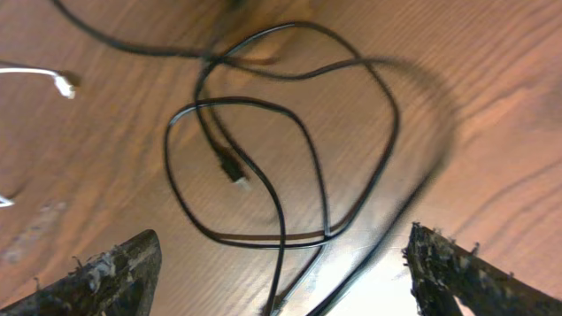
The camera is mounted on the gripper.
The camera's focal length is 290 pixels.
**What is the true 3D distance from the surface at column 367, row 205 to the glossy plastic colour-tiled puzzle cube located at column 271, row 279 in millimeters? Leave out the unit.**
Not found.

**Point to a small plug, then give the depth in millimeters.**
column 233, row 170, 262 mm

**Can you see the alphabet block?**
Nope.

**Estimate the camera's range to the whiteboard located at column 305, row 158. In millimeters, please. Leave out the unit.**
Not visible.

